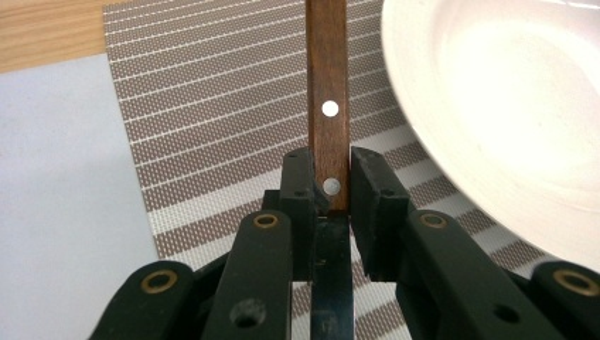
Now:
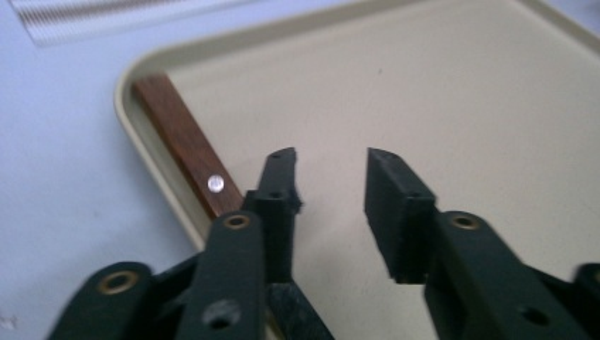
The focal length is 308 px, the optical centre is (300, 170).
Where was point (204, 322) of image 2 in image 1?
on the gripper
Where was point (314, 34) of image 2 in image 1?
out of view
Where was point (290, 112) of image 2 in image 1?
out of view
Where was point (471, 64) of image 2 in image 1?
out of view
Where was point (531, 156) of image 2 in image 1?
out of view
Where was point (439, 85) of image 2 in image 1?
out of view
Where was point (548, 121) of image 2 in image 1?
out of view
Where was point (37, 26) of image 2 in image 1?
out of view
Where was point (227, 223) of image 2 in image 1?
on the gripper
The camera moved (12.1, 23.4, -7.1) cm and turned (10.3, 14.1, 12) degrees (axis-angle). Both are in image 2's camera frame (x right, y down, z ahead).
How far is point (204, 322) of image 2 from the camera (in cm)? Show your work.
Same point in image 1: it moves with the camera, so can't triangulate
Depth by eye ~ 4.5 cm
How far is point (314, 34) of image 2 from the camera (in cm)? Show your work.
Same point in image 1: out of view, so can't triangulate
Depth by eye ~ 19.1 cm
